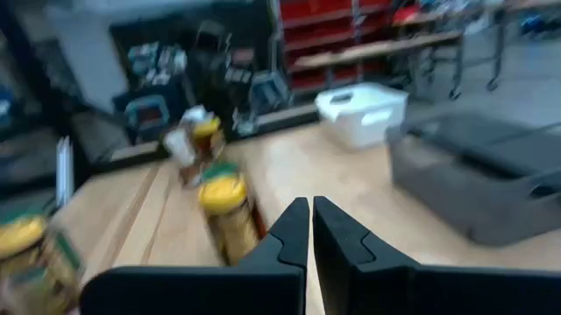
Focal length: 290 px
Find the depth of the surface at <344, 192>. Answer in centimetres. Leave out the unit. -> 43.1
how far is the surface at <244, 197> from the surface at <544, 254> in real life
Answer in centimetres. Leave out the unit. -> 28.8
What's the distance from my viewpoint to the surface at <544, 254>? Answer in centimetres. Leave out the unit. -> 26.4
